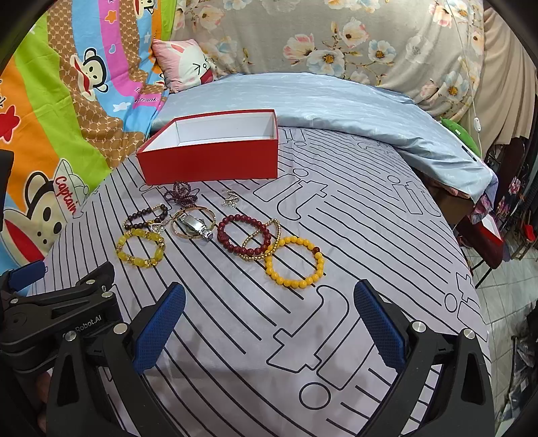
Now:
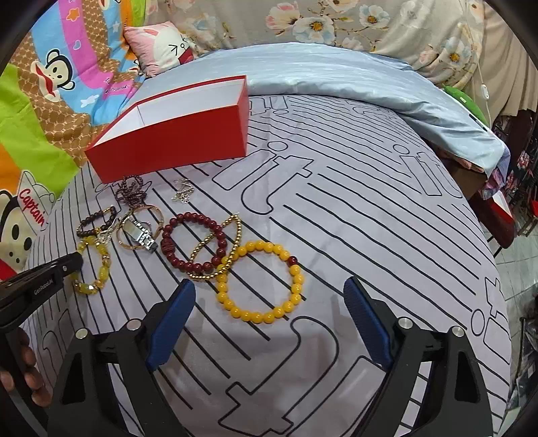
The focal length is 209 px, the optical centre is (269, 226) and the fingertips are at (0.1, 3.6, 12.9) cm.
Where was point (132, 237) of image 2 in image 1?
[192, 228]
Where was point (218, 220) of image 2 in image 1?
[262, 221]
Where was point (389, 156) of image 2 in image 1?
[384, 185]
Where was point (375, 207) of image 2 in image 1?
[372, 220]
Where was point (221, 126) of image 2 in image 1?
[260, 154]
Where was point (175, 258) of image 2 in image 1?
[230, 245]
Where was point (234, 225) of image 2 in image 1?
[274, 225]
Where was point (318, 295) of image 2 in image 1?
[334, 272]
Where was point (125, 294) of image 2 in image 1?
[183, 269]
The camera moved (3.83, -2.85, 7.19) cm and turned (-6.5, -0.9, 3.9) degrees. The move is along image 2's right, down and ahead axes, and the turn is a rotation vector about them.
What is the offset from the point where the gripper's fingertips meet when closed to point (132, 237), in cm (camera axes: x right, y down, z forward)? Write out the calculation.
In image 1: (192, 228)
Lens distortion: too large to triangulate
Estimated depth: about 17.2 cm
Right of the camera: about -13.4 cm
Down from the camera: about 1.1 cm
Offset = (right, down, depth) - fingertips = (-13.4, 1.1, 17.2) - (0.1, 3.6, 12.9) = (-13.5, -2.5, 4.3) cm
Between the fingers? no
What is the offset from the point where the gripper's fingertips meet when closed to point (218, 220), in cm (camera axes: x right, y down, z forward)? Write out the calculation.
In image 1: (262, 221)
Lens distortion: small
Without the rotation = (262, 221) rotated by (6.5, 0.9, -3.9) degrees = (264, 198)
Shift in x = 264 - 218 = 46 px
Pixels from centre = 264 - 269 = -5 px
Depth = (focal length * move right - pixels from centre * move ahead) / shift = (209 * 3.83 - (-5) * 7.19) / 46 = (800.47 - (-35.95)) / 46 = 836.42 / 46 = 18.2 cm
Right of the camera = (x - centre x) * depth / focal length = (218 - 269) * 18.2 / 209 = -4.4 cm
Down from the camera = (y - centre y) * depth / focal length = (220 - 226) * 18.2 / 209 = -0.5 cm
Offset = (right, down, depth) - fingertips = (-4.4, -0.5, 18.2) - (0.1, 3.6, 12.9) = (-4.5, -4.1, 5.3) cm
Between the fingers? no
